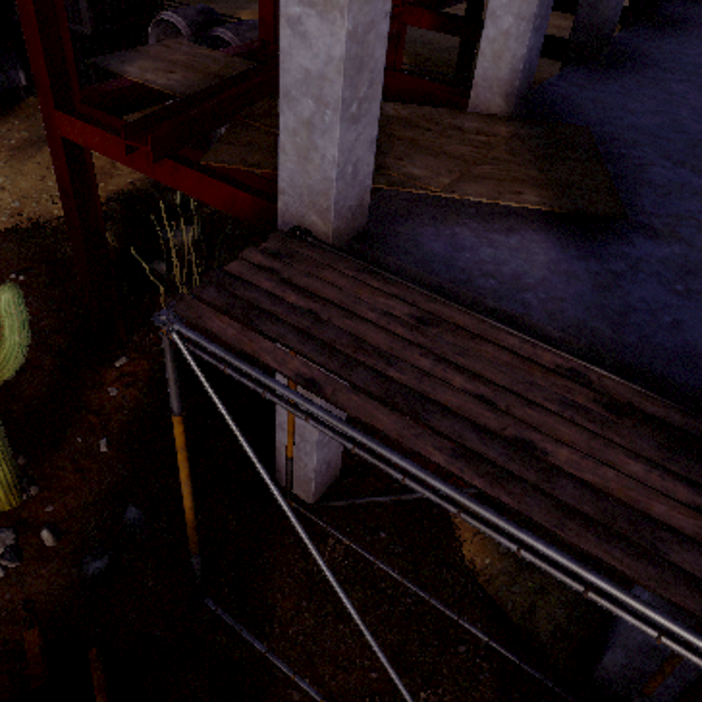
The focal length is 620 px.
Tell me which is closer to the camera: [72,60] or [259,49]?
[72,60]

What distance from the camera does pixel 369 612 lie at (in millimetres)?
7133

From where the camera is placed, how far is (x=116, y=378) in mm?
9235

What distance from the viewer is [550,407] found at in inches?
154

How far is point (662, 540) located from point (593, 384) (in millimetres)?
1083

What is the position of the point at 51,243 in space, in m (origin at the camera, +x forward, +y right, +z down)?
(11.58, -5.80, -2.10)

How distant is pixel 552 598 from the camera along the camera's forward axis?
6.80 meters

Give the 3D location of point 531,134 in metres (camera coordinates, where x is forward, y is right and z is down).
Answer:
(7.33, 2.19, -2.67)

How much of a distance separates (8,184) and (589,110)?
37.5 feet

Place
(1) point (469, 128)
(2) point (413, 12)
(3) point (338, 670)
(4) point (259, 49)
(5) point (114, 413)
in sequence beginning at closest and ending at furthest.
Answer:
(3) point (338, 670) < (1) point (469, 128) < (5) point (114, 413) < (4) point (259, 49) < (2) point (413, 12)

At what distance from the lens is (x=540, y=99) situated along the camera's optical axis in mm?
8827

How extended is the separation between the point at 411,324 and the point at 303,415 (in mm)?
1051

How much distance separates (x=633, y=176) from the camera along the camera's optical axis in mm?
7082

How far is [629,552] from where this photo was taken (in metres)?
3.27

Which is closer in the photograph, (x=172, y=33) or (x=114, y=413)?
(x=114, y=413)

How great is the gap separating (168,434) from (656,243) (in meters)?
6.39

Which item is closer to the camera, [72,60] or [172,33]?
[72,60]

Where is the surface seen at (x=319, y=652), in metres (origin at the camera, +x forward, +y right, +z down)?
(6.72, -0.34, 3.03)

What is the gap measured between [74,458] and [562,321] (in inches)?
251

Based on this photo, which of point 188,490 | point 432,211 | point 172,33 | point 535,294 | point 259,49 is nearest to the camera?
point 535,294

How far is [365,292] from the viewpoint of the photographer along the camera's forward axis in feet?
15.3

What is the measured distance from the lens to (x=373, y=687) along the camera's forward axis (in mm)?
6600

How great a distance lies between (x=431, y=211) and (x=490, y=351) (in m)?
2.33
